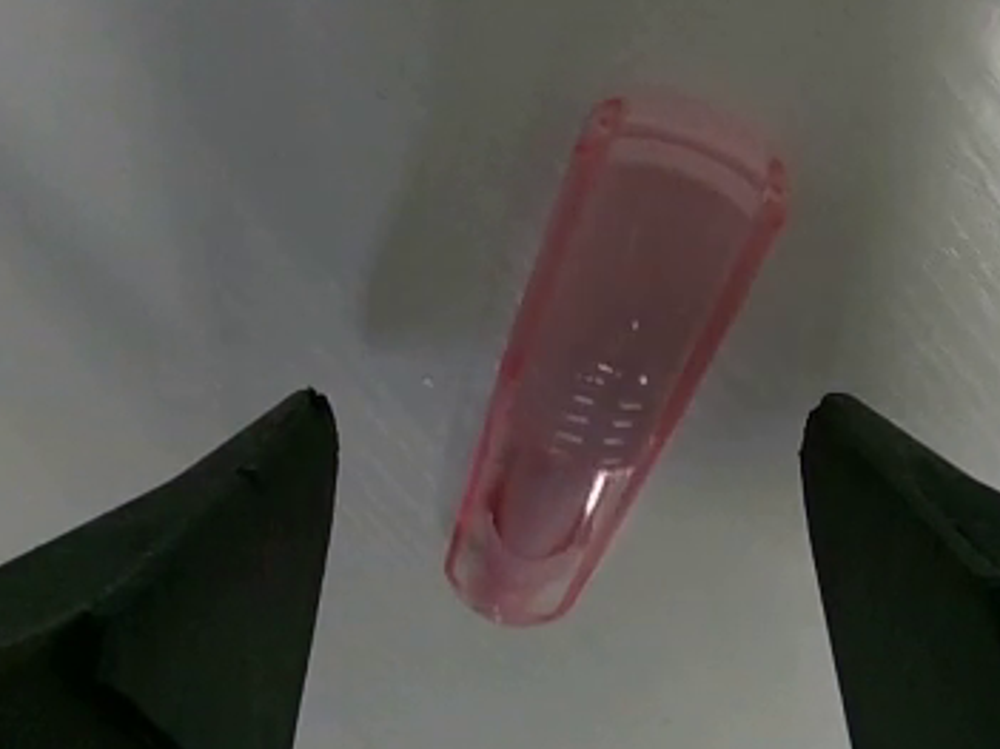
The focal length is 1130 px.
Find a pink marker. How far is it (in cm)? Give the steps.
Pixel: (668, 220)
Endpoints: (516, 321), (684, 405)
Span in the image = √((684 - 516)² + (405 - 321)²) = 188 px
Real span ≈ 2.5 cm
Depth = focal length × real span / span in the image = 1130 × 2.5 / 188 = 15.0 cm
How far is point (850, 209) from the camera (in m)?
0.143
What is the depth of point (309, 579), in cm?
13.2
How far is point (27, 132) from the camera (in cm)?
15.6
